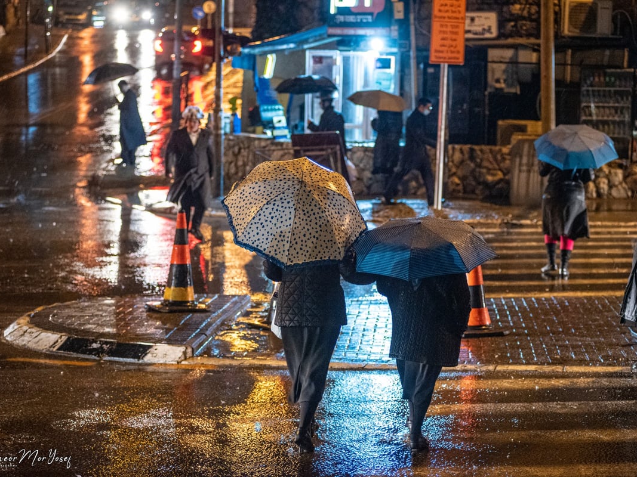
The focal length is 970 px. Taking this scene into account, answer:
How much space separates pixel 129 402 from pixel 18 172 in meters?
16.3

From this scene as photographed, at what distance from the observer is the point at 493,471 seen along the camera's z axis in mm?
5546

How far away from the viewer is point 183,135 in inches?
532

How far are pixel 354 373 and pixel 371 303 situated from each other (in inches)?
114

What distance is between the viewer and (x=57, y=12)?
45872mm

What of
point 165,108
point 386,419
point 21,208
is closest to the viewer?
point 386,419

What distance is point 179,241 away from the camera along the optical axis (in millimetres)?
9809

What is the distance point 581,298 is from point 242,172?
11.7 m

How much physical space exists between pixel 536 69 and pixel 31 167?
11.8 m

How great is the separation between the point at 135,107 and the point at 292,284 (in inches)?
667

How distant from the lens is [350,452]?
5883 mm

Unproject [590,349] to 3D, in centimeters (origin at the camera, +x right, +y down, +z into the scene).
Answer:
(237, 97, 849)

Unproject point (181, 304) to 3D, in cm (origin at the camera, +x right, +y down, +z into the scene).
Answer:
(-137, 66, 973)

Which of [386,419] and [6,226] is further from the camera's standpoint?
[6,226]

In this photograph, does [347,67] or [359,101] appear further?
[347,67]

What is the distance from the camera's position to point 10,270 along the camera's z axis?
40.1ft

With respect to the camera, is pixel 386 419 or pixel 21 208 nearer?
pixel 386 419

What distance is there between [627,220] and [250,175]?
1267 cm

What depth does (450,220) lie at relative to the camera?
5.97m

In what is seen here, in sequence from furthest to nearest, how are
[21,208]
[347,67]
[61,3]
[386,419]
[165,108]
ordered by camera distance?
[61,3] → [165,108] → [347,67] → [21,208] → [386,419]

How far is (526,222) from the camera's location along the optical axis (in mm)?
16885

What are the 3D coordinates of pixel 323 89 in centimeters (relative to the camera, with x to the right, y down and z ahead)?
(11, -307, 2002)

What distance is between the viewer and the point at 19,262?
12.8 metres
